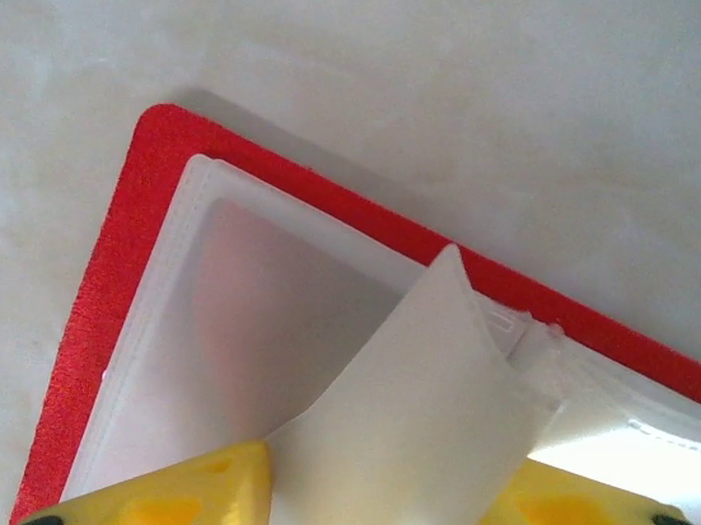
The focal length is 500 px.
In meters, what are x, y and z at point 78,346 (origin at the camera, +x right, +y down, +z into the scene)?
(-0.055, 0.017, 0.101)

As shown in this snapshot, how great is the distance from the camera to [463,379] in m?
0.076

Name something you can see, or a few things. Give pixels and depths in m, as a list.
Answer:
- holder (89, 323): 0.100 m

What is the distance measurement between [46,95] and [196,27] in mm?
32

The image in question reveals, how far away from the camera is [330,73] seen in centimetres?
8.7

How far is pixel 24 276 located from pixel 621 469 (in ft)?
0.390

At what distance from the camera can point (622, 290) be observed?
0.086 meters

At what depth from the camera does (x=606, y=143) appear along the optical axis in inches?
3.26

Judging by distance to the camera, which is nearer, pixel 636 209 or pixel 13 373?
pixel 636 209

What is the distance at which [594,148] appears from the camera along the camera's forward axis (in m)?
0.083

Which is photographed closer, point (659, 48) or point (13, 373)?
point (659, 48)

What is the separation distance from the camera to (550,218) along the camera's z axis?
8.6 cm

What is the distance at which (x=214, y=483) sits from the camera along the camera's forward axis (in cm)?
7.2

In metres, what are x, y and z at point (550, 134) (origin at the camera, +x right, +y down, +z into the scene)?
(0.033, -0.021, 0.084)

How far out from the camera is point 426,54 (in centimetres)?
8.4

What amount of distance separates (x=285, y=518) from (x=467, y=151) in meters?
0.073

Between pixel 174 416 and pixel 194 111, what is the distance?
5.7cm
